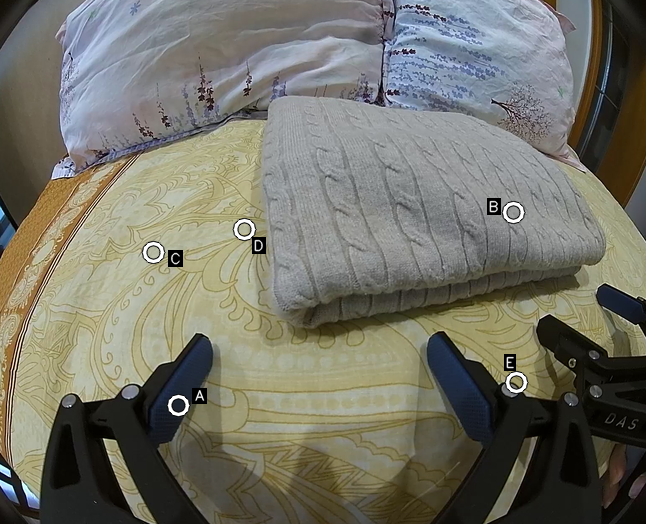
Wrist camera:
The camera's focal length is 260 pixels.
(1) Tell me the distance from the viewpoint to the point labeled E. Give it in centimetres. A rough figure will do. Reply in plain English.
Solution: That's 9 cm.
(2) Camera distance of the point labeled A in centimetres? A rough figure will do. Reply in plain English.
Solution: The point labeled A sits about 7 cm away.
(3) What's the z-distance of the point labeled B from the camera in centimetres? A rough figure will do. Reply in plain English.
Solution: About 11 cm.
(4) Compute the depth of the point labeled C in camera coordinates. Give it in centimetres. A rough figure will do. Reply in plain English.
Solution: I'd say 15 cm.
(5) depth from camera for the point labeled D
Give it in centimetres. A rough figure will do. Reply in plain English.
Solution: Somewhere near 16 cm.
